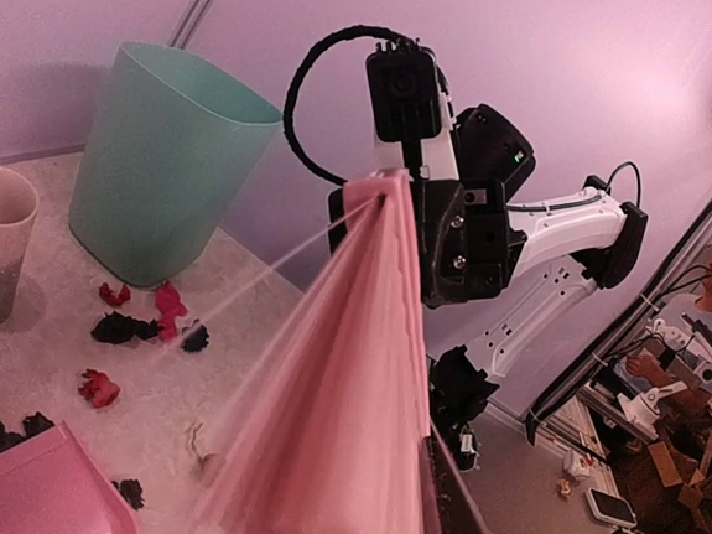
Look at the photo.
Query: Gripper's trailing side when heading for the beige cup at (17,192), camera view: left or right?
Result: right
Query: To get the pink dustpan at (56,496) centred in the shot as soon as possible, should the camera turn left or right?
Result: left
